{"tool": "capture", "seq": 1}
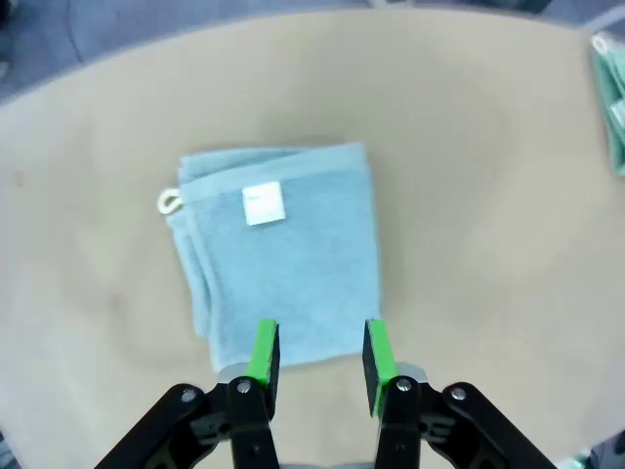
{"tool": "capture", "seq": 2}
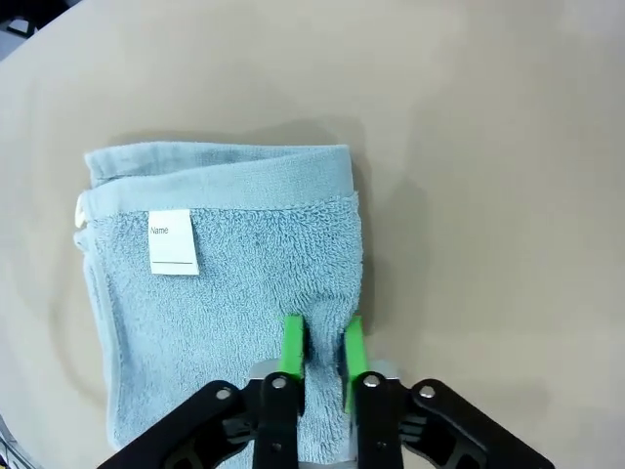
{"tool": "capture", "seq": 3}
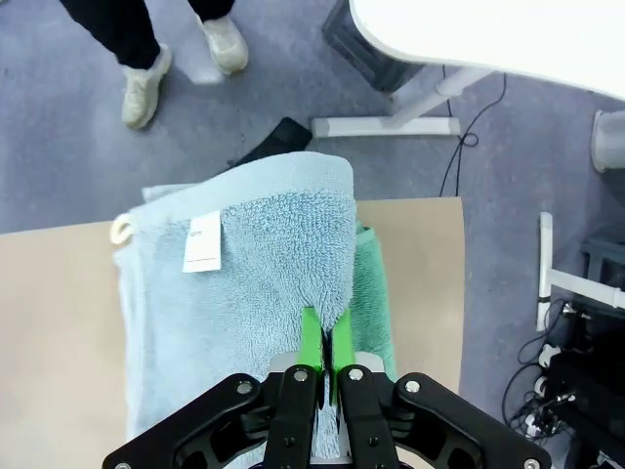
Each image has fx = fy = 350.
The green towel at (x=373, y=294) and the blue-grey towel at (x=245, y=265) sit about twelve centimetres from each other.
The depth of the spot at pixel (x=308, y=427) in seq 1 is thirty-five centimetres.
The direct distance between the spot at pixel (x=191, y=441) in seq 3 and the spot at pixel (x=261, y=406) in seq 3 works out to two centimetres.
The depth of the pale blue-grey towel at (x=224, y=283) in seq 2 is fifteen centimetres.
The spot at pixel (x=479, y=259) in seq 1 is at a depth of thirty-two centimetres.
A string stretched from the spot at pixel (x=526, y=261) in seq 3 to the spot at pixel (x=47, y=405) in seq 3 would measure one hundred fifty-three centimetres.
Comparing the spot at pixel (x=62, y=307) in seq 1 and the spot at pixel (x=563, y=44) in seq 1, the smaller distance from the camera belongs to the spot at pixel (x=563, y=44) in seq 1.
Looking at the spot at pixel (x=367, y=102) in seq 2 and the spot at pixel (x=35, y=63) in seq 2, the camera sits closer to the spot at pixel (x=367, y=102) in seq 2.
